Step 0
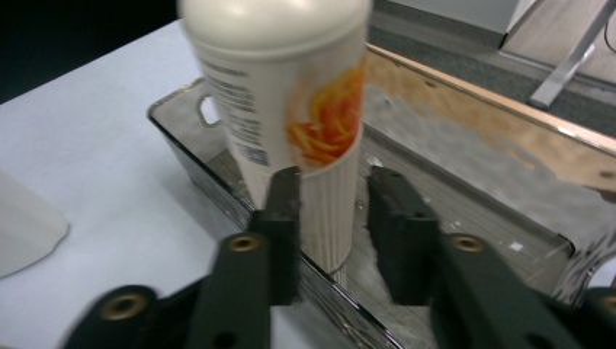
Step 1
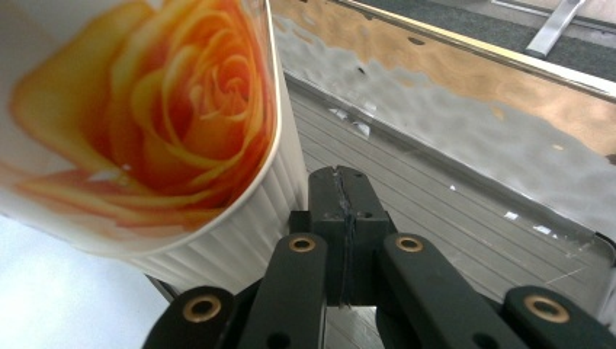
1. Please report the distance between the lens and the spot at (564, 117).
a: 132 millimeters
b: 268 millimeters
a
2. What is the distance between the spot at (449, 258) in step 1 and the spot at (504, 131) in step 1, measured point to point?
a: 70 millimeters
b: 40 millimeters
a
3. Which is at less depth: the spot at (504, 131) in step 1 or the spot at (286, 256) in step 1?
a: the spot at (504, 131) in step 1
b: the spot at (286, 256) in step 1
b
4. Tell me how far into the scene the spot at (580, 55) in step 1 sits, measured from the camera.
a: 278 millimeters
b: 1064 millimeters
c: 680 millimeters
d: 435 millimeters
b
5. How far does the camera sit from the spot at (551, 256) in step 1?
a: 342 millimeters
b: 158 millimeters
b
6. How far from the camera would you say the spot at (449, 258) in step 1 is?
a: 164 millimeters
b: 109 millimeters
a
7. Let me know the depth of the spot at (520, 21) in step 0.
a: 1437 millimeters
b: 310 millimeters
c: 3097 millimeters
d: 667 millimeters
a
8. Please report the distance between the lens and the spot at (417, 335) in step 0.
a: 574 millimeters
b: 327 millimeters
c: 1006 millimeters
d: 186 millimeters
d
